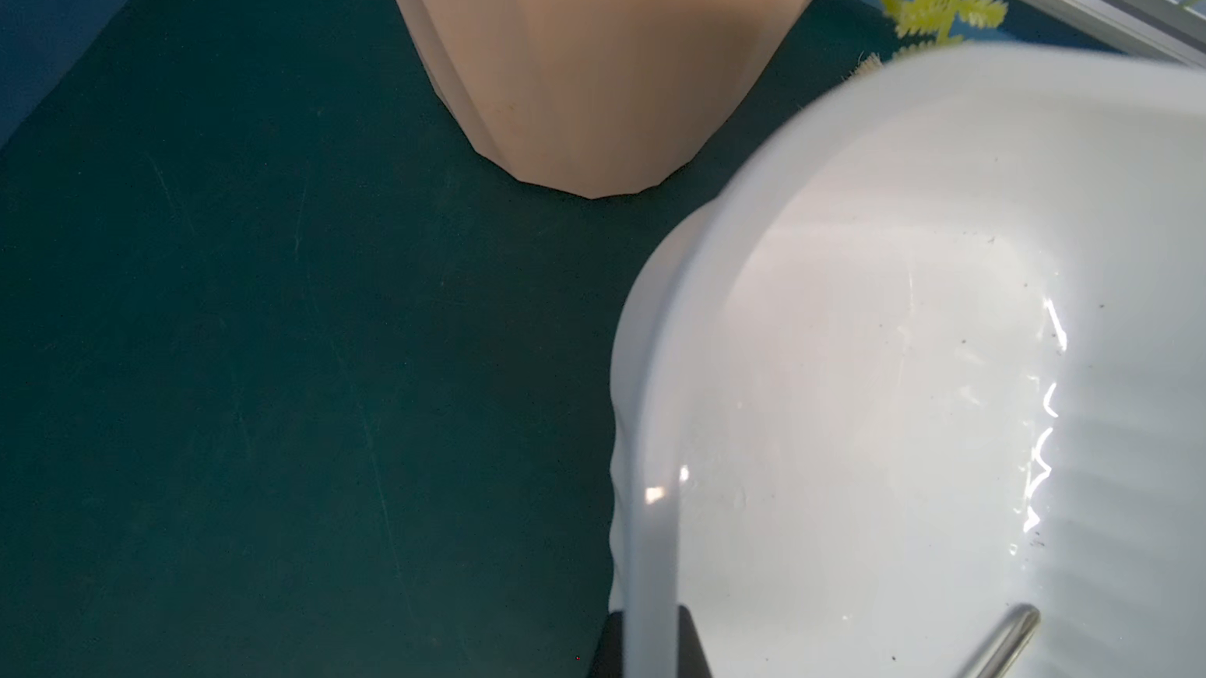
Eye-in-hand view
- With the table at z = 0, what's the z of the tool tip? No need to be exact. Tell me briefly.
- The drop is 0.13 meters.
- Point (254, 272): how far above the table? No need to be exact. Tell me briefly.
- Its height is 0.00 meters.
